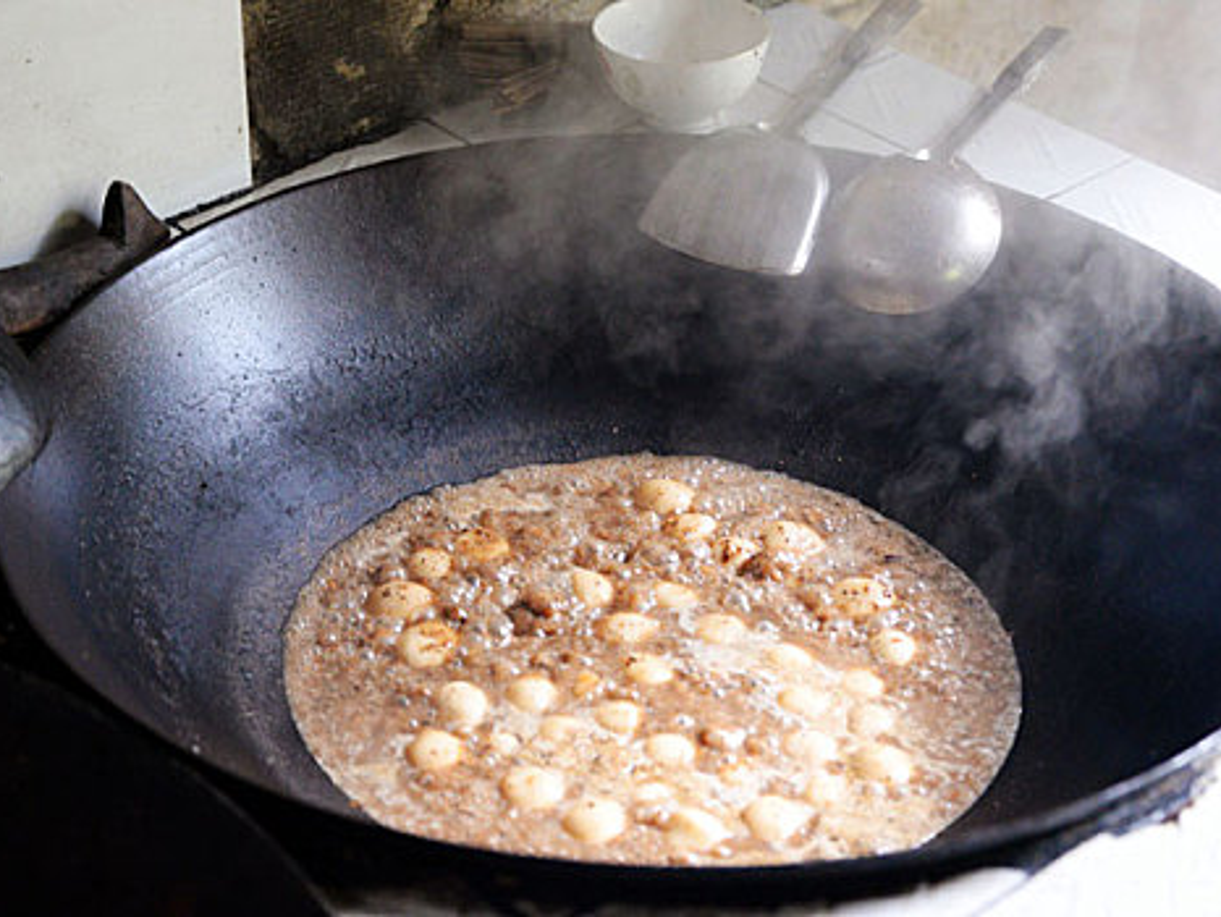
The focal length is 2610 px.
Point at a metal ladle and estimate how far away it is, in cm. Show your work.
Position in the image: (926, 210)
Edge pixels: (860, 307), (1057, 27)
Apparent span = sqrt((1057 - 860)**2 + (307 - 27)**2) = 342 px
True span ~ 21.5 cm
Depth = focal length * true span / apparent span = 2610 * 21.5 / 342 = 164.1 cm
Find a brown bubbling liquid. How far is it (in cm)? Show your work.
Position in the image: (653, 666)
Edge pixels: (286, 645), (1015, 687)
Apparent span = sqrt((1015 - 286)**2 + (687 - 645)**2) = 730 px
True span ~ 43.8 cm
Depth = focal length * true span / apparent span = 2610 * 43.8 / 730 = 156.6 cm
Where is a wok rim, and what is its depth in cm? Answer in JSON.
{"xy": [816, 868], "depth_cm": 125.7}
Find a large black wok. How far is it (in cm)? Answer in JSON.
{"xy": [645, 347], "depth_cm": 178.6}
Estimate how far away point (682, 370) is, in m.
1.791
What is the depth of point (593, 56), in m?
1.898
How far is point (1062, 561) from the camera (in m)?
1.666
